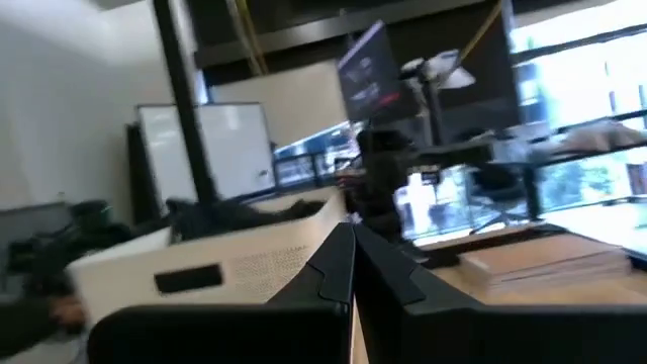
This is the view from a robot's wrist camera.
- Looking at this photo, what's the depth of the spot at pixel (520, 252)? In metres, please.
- Approximately 0.610 m.
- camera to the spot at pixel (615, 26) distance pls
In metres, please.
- It's about 3.602 m away.
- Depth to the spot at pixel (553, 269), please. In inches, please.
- Approximately 20.5 in.
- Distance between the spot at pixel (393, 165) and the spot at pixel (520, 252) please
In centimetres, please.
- Somewhere around 32.3 cm.
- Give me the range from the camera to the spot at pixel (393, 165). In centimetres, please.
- Around 50.7 cm.
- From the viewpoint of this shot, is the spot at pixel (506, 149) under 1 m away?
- No
